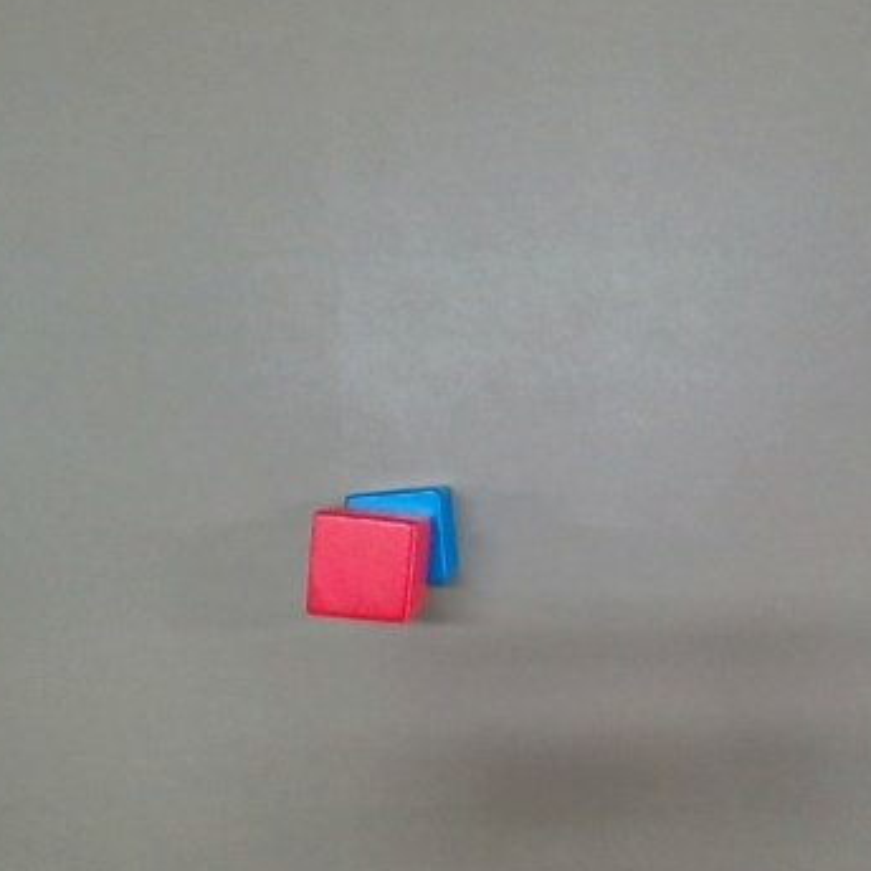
Prompt: Width of the red block at (365,558) please.
Response: 5 cm

Prompt: how far is it the blue block at (429,500) to the red block at (365,558)
Response: 6 cm

